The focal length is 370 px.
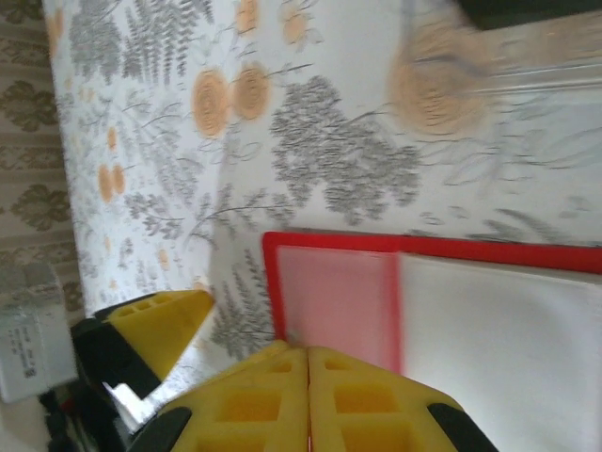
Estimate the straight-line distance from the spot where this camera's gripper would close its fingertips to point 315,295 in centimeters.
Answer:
9.0

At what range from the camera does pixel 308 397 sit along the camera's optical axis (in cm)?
6.9

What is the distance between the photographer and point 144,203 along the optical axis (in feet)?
1.03

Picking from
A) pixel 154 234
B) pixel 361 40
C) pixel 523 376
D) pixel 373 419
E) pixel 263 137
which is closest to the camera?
pixel 373 419

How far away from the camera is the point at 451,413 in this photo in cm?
6.1

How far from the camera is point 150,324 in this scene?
0.23 metres

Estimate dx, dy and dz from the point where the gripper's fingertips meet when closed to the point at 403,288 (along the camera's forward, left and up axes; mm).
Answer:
(55, -39, 10)

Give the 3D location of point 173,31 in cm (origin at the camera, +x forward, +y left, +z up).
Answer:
(24.3, 8.7, 13.0)

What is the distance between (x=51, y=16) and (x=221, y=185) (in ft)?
1.28

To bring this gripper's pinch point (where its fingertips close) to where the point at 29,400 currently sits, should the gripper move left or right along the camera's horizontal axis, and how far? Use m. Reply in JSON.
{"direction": "left", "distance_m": 0.118}

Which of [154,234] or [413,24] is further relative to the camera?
[154,234]

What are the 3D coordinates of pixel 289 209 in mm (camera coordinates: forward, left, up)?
(189, 7, 8)

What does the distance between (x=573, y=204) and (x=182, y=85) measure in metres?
0.23

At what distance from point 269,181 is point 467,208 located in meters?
0.10

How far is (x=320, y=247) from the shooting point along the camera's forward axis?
6.93 inches

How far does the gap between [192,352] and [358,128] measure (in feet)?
0.75

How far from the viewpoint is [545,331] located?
114mm

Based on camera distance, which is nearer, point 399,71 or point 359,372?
point 359,372

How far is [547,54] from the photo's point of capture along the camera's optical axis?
10.4 centimetres

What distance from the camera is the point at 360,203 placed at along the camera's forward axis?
157 millimetres

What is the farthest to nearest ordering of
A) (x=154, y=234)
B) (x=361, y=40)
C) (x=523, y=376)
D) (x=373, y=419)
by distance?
(x=154, y=234) > (x=361, y=40) > (x=523, y=376) > (x=373, y=419)

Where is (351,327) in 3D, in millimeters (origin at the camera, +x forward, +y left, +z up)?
(170, -22, -47)

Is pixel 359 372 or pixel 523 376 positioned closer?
pixel 359 372

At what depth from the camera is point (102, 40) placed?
0.33 meters

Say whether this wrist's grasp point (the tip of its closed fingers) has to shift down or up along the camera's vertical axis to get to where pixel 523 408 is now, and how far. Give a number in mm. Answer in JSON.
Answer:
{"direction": "down", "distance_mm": 26}

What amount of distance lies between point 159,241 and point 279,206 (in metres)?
0.16

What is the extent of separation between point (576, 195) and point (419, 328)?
0.07 m
